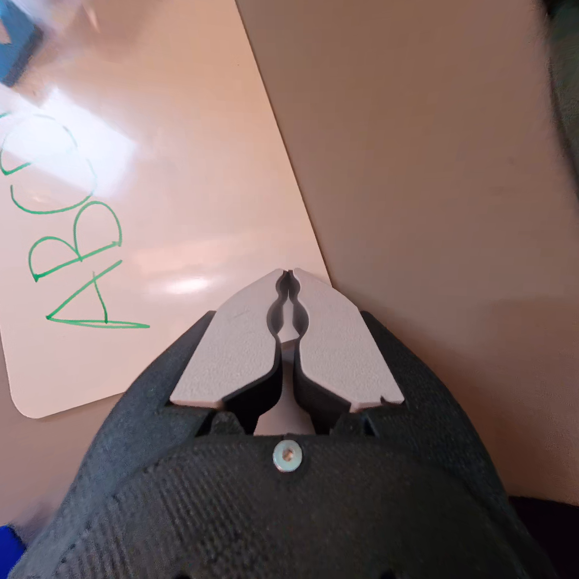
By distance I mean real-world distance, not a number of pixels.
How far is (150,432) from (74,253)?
17.4 cm

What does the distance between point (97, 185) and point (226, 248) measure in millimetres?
107

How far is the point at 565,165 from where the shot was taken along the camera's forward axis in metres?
0.133

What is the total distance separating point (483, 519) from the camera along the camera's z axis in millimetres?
42

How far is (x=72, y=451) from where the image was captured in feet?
0.530

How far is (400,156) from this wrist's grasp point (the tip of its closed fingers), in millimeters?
97

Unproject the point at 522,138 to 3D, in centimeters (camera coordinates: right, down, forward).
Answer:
(13.1, -8.5, 13.7)

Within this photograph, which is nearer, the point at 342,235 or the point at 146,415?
the point at 146,415

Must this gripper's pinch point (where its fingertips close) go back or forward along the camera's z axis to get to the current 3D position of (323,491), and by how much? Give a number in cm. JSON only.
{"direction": "back", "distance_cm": 9.9}

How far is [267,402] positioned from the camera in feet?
0.240

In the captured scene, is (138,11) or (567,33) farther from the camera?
(138,11)

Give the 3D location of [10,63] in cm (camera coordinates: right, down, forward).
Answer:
(-20.8, -16.9, 18.1)

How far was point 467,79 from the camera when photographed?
5.61 inches

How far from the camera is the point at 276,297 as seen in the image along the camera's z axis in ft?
0.339

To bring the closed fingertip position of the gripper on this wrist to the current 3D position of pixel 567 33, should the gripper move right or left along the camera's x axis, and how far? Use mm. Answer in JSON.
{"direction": "right", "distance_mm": 148}

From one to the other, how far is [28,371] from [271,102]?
0.812 ft

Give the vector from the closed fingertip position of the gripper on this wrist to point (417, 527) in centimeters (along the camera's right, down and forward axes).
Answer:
(2.2, 4.9, -10.3)

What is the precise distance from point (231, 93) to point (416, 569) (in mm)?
221

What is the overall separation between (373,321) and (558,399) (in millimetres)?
123

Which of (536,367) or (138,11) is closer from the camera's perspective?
(536,367)

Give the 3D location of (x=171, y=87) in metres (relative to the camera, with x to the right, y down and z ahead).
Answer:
(-0.082, -0.140, 0.168)

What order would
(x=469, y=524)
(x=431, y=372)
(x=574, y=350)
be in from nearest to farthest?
(x=469, y=524), (x=431, y=372), (x=574, y=350)

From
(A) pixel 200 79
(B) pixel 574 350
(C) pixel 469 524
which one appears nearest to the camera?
(C) pixel 469 524

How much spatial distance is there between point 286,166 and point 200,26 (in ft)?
0.392

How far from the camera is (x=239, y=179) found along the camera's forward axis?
158mm

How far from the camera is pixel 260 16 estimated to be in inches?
6.39

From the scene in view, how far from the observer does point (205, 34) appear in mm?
167
